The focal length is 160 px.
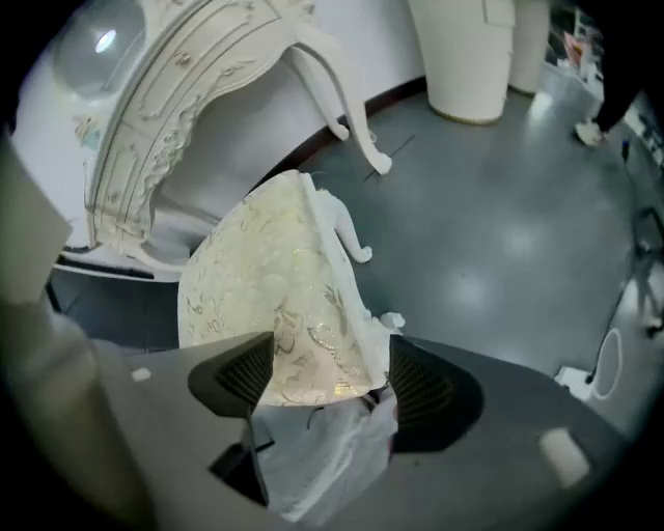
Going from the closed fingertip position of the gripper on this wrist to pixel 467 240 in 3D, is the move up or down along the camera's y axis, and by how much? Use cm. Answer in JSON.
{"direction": "up", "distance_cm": 12.0}

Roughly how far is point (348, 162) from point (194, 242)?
1157mm

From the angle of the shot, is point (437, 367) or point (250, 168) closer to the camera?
point (437, 367)

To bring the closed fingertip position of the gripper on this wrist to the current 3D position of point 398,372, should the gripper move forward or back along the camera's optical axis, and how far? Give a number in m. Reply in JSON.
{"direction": "back", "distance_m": 0.035}

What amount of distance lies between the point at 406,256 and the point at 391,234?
92mm

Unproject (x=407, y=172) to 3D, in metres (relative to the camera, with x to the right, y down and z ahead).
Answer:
(0.298, -0.355, 0.540)

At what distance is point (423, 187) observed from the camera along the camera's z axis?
498 millimetres

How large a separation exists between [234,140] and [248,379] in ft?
3.109

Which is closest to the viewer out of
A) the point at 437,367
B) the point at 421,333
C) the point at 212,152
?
the point at 437,367

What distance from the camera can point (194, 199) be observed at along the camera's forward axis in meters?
0.717

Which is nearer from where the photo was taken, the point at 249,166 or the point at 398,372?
the point at 398,372

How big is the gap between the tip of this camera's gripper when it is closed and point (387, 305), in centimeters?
40.9

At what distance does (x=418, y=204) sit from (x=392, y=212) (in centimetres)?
9.6

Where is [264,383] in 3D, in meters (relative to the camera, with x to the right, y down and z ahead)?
(-0.038, 0.067, 0.070)

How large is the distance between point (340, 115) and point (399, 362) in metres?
1.032

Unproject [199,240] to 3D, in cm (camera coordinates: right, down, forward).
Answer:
(-96.2, -15.8, 93.8)

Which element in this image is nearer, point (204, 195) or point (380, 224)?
point (380, 224)

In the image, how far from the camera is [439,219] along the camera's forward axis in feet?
1.484

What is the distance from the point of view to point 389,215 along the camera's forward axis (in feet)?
1.753

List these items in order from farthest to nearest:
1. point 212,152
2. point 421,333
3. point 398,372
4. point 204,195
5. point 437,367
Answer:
point 204,195 → point 212,152 → point 421,333 → point 398,372 → point 437,367

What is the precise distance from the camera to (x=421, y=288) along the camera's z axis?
0.432m

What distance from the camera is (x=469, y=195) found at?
0.414 metres

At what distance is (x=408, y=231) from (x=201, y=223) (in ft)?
3.592

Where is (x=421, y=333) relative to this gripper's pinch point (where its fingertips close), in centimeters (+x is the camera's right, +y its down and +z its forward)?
(26.7, 15.6, 29.1)

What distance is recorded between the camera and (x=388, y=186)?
1.848ft

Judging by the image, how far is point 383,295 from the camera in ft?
1.570

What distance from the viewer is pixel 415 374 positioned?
58 mm
